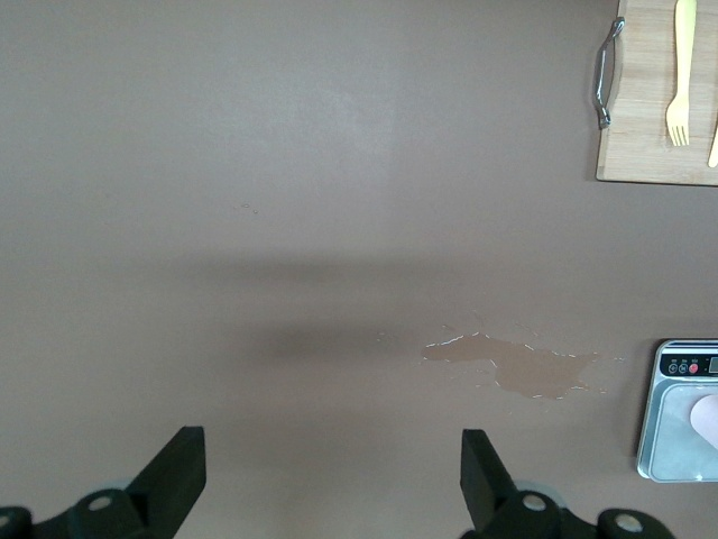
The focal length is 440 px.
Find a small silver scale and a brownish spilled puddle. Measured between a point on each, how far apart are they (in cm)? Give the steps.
Small silver scale: pixel (679, 437), depth ≈ 57.4 cm
Brownish spilled puddle: pixel (532, 373), depth ≈ 57.3 cm
Offset in the image plane ≈ 21.5 cm
Depth offset = 57.4 − 57.3 = 0.1 cm
Total distance = √(offset in the image plane² + depth offset²) = √(21.5² + 0.1²) = 21.5 cm
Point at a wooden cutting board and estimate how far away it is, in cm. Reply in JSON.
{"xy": [636, 152], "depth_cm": 51.7}
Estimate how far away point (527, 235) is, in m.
0.53
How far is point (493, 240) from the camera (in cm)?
53.1
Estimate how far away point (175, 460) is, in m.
0.13
